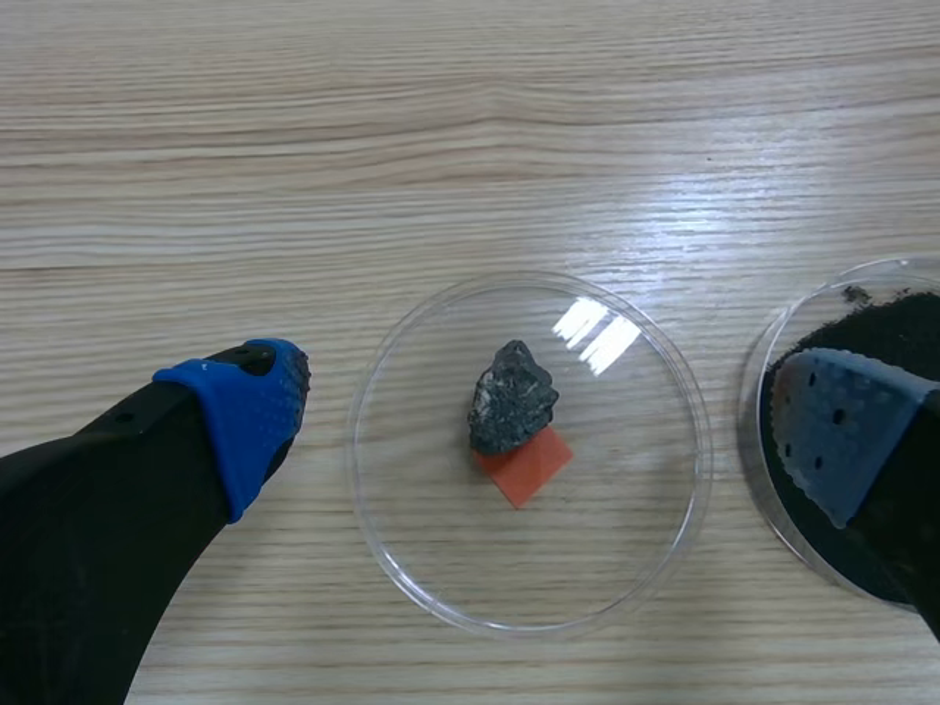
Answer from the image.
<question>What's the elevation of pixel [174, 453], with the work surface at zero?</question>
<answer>7.6 centimetres</answer>
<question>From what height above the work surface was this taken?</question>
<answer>15.7 centimetres</answer>
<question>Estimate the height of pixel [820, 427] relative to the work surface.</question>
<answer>5.9 centimetres</answer>
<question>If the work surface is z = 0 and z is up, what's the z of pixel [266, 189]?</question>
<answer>0.0 centimetres</answer>
